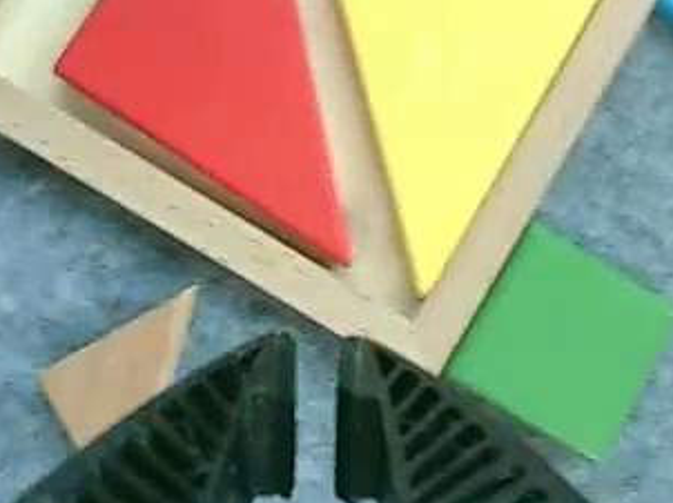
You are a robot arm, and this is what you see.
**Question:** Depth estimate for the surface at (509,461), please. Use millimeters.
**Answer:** Maybe 102 mm.

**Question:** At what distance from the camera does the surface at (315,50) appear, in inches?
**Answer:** I'd estimate 7.9 in.

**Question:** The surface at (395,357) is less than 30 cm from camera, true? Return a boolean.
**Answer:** true

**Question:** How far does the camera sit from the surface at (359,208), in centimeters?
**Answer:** Around 20.2 cm.

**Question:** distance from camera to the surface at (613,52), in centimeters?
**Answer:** Close to 19.8 cm.

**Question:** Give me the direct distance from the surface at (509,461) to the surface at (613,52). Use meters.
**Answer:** My estimate is 0.120 m.

